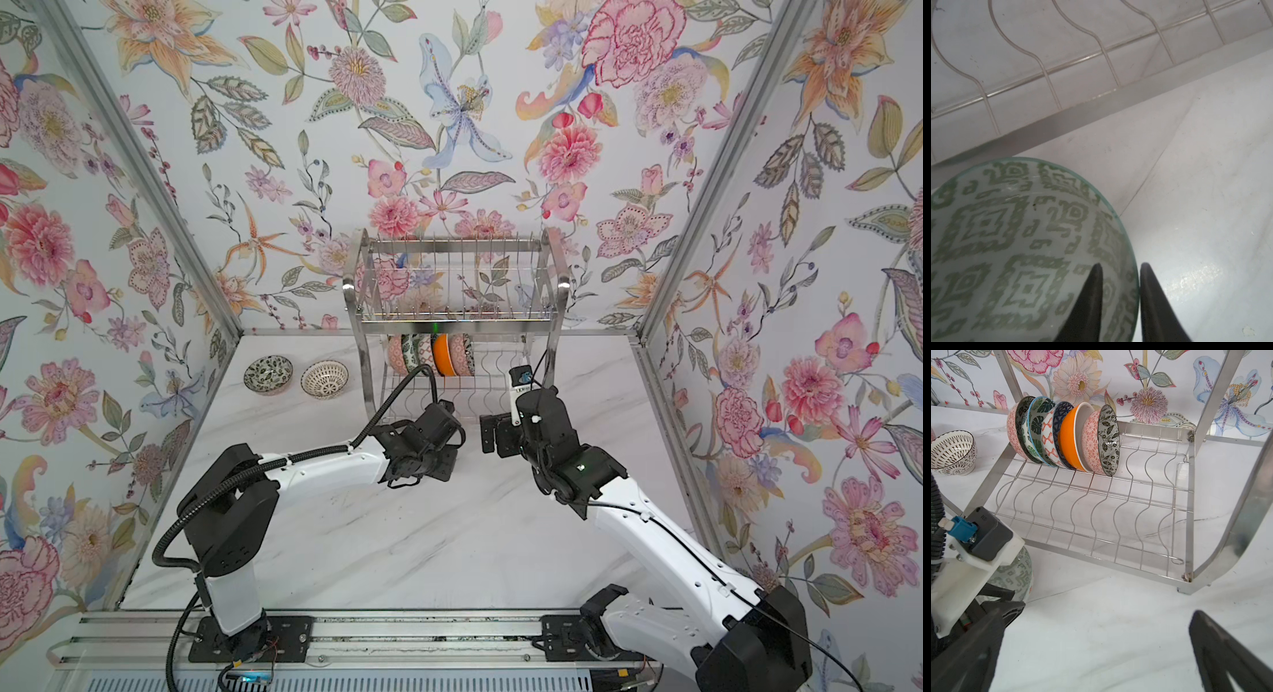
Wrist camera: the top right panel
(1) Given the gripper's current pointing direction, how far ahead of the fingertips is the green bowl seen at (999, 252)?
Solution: 2.7 centimetres.
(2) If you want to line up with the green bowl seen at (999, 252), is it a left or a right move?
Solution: Left.
